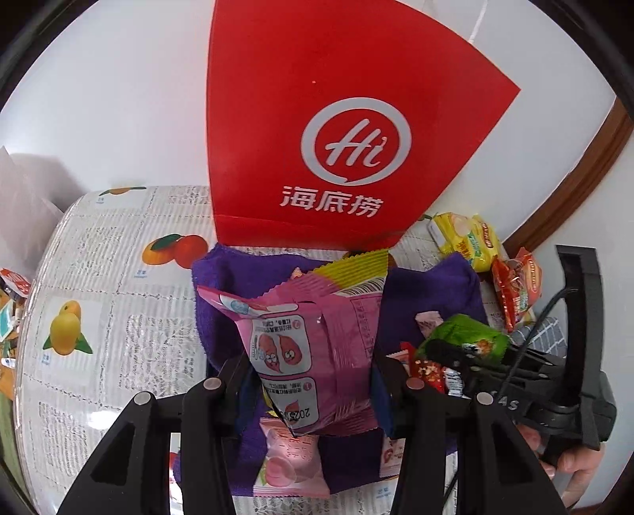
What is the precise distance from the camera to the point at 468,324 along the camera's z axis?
171mm

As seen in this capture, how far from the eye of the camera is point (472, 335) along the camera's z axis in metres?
0.161

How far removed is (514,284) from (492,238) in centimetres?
10.2

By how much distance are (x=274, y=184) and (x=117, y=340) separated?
0.707ft

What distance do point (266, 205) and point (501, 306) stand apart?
402mm

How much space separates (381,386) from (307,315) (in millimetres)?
37

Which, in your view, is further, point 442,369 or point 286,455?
point 442,369

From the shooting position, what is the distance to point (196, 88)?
19.0 cm

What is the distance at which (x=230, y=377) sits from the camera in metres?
0.079

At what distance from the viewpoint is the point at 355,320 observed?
0.304 feet

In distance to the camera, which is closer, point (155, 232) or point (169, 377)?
point (169, 377)

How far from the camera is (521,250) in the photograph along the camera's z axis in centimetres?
38.0

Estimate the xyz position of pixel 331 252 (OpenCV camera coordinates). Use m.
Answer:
(0.024, -0.028, 0.303)

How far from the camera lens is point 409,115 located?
0.136 m

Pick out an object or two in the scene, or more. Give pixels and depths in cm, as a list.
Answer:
- small peach-print sachet (291, 464): 14.3 cm
- purple cloth (432, 293): 28.6 cm
- red paper bag (337, 131): 15.0 cm
- pink snack packet (313, 349): 8.4 cm
- fruit-print tablecloth (119, 325): 18.5 cm

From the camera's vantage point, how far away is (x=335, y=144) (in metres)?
0.160

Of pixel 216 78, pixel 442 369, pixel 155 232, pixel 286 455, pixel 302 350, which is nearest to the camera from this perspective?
pixel 302 350

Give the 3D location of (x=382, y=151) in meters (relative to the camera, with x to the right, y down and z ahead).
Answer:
(0.054, -0.097, 0.167)
